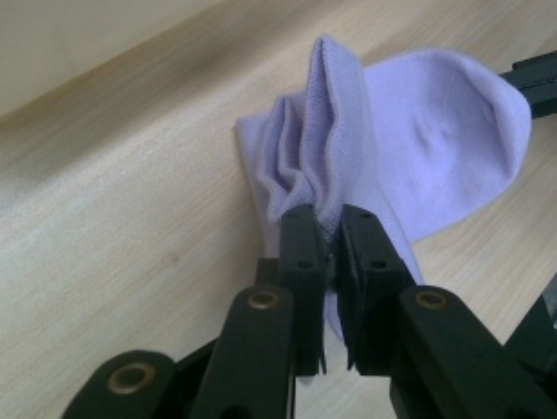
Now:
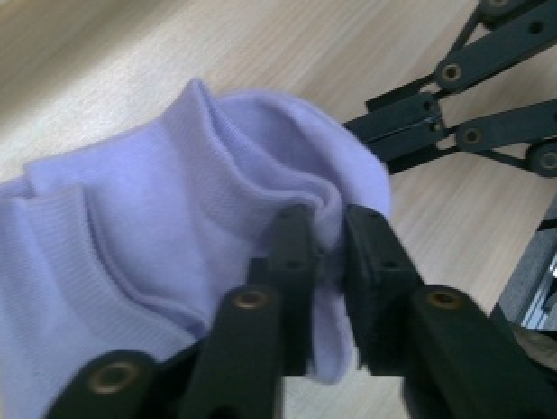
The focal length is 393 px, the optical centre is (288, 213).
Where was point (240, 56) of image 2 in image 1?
[407, 33]
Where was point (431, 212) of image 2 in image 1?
[523, 179]
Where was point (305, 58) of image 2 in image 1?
[449, 43]
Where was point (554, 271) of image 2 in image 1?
out of view
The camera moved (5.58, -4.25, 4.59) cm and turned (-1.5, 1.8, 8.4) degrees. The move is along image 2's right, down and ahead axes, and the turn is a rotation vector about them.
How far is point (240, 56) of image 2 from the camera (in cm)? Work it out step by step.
Match in image 1: (407, 33)
Lens distortion: small
Corrected for the turn = (407, 33) rotated by (1.5, -1.8, -8.4) degrees = (367, 7)
Disparity in x = 367 - 240 = 127 px
Pixels from centre = 367 - 288 = 79 px
Depth = (focal length × move right - pixels from centre × move ahead) / disparity = (393 × 5.58 - 79 × 4.59) / 127 = (2192.94 - 362.61) / 127 = 1830.33 / 127 = 14.4 cm
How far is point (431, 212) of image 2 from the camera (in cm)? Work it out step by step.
Match in image 1: (523, 179)
Lens distortion: small
Corrected for the turn = (523, 179) rotated by (1.5, -1.8, -8.4) degrees = (499, 137)
Disparity in y = 137 - 212 = -75 px
Pixels from centre = 137 - 213 = -76 px
Depth = (focal length × move down - pixels from centre × move ahead) / disparity = (393 × (-4.25) - (-76) × 4.59) / (-75) = (-1670.25 - (-348.84)) / (-75) = -1321.41 / (-75) = 17.6 cm
